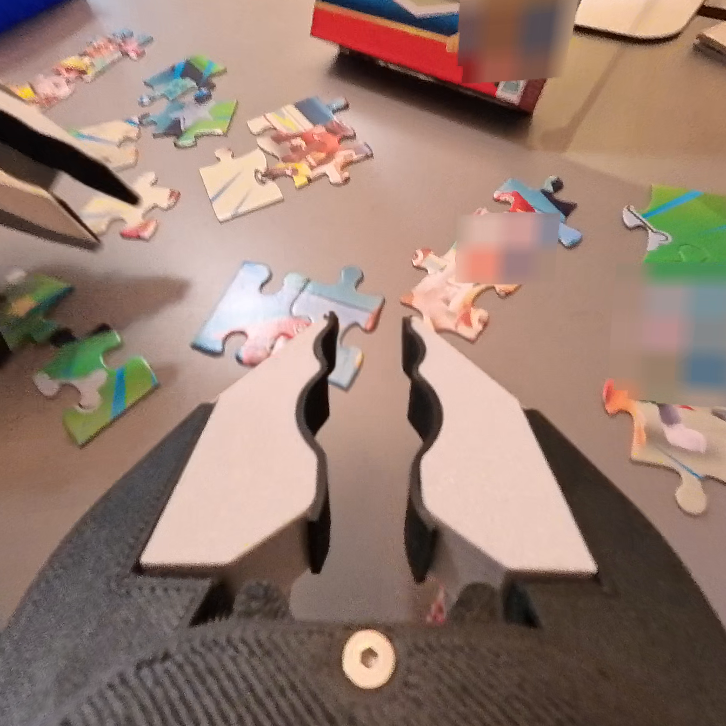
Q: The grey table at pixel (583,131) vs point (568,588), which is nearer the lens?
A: point (568,588)
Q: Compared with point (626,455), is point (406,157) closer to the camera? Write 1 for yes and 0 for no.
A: 0
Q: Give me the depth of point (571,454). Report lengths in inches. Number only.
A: 3.2
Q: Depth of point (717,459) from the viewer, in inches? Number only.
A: 6.9
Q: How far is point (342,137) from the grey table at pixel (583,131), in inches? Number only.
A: 6.4
